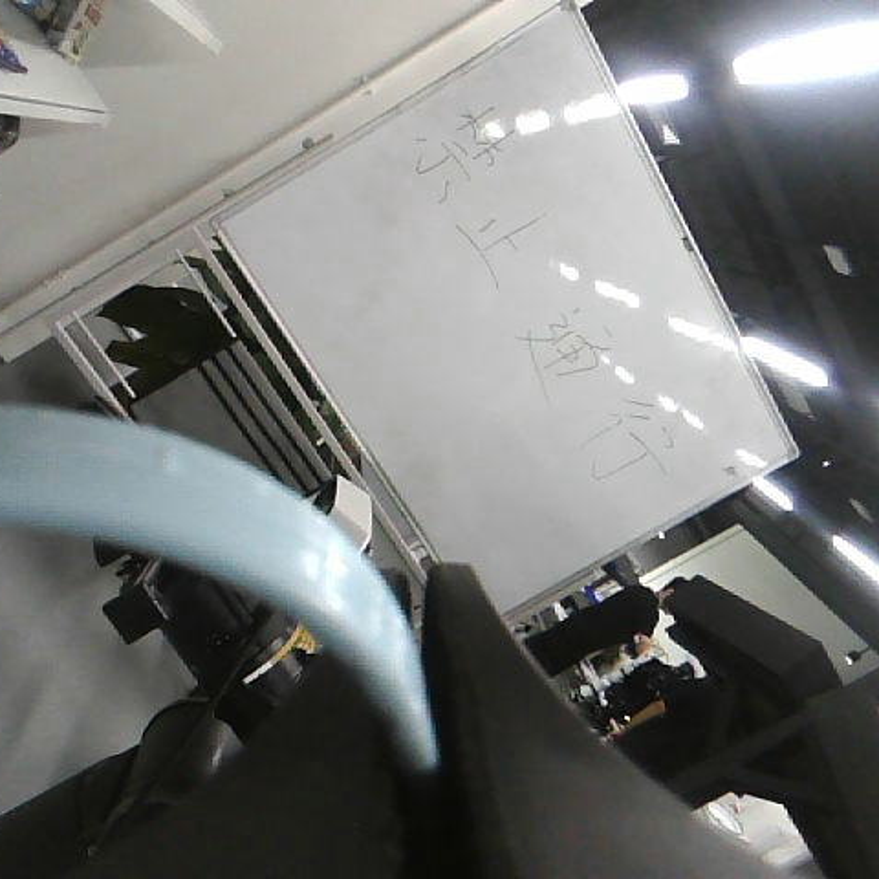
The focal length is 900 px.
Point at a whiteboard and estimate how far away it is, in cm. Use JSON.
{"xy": [488, 282], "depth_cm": 202.5}
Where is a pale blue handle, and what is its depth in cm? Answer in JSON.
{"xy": [145, 489], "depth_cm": 7.0}
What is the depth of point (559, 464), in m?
2.145
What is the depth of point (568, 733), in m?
0.078
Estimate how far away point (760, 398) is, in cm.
212.1
